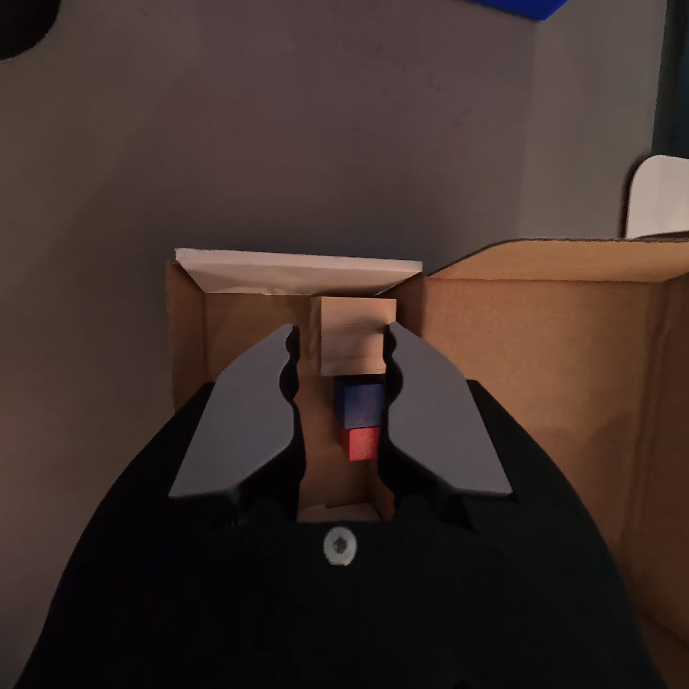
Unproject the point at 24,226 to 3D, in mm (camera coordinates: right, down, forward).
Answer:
(-150, -55, 135)

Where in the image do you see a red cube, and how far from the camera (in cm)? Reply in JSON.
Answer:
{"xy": [360, 447], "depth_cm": 17.0}

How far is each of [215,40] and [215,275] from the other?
128 millimetres

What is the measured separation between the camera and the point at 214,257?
0.108 meters

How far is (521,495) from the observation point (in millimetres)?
62

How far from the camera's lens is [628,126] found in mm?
223

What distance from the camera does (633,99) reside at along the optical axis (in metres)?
0.221

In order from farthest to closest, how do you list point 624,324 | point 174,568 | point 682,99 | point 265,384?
point 682,99, point 624,324, point 265,384, point 174,568

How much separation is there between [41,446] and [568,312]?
0.265m

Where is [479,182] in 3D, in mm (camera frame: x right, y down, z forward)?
(91, -109, 196)

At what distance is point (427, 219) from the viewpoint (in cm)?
18.9

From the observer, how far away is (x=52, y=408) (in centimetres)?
14.7

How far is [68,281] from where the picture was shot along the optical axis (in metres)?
0.142

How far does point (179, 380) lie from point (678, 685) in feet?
0.724

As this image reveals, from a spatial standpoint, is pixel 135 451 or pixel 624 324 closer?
pixel 624 324

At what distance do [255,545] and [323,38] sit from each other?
0.231 metres

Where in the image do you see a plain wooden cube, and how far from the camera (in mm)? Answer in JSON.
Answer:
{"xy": [354, 335], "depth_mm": 144}

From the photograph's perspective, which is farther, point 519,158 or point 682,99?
point 682,99

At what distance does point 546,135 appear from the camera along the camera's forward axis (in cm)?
20.5

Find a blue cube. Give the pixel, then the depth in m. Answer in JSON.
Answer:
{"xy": [360, 406], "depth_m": 0.163}
